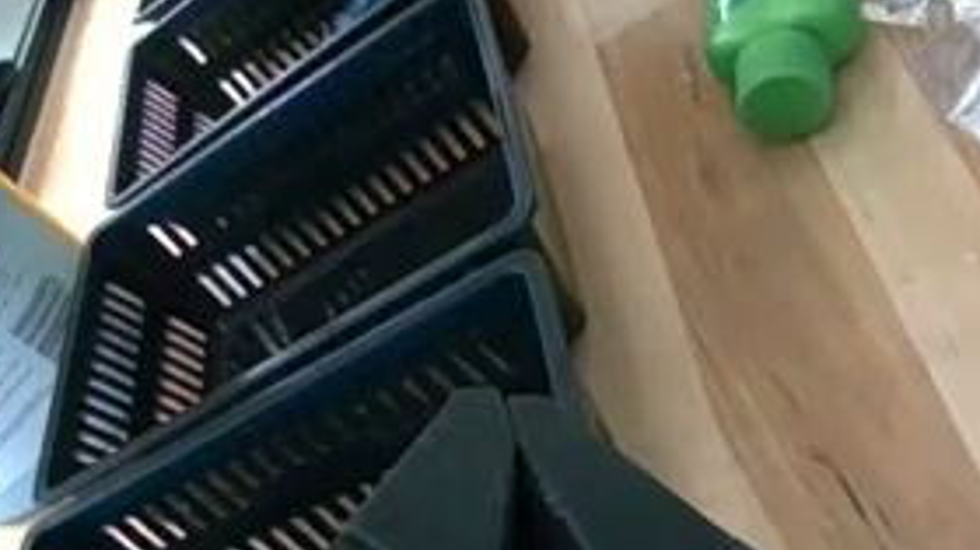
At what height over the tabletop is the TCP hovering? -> about 11.8 centimetres
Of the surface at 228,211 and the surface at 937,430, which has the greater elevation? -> the surface at 228,211
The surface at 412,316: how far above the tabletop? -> about 5.2 centimetres
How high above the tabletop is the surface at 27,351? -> about 4.1 centimetres
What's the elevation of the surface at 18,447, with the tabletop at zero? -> about 2.0 centimetres
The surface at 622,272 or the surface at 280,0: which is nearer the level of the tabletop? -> the surface at 622,272
